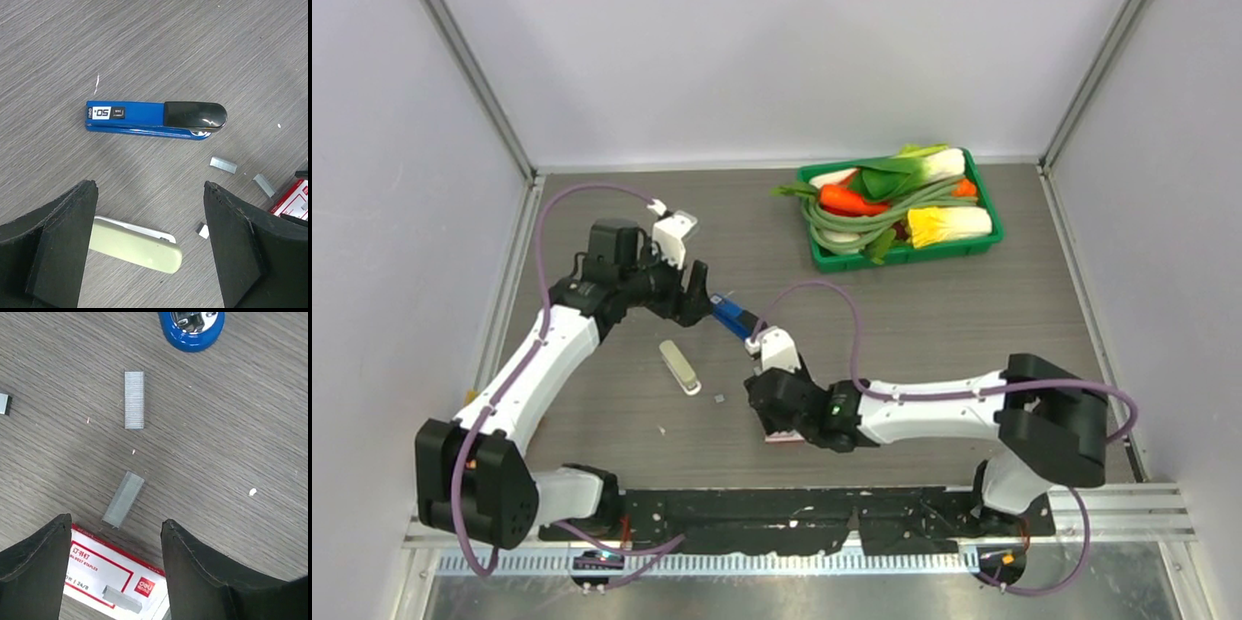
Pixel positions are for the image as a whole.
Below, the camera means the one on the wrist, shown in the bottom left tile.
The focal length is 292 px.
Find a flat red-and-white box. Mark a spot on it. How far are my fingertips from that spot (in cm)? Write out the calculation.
Where the fingertips would meet: at (115, 525), depth ≈ 14.9 cm
Flat red-and-white box: at (112, 572), depth ≈ 17.7 cm
Ahead = object depth - fingertip depth = 17.7 - 14.9 = 2.8 cm
Right of the fingertips ≈ -0.2 cm
Down from the fingertips ≈ 3.2 cm
Distance = sqrt(ahead^2 + right^2 + down^2) = sqrt(2.8^2 + (-0.2)^2 + 3.2^2) = 4.3 cm
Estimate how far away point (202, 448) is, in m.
0.183
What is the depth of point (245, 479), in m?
0.185
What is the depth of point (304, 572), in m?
0.189
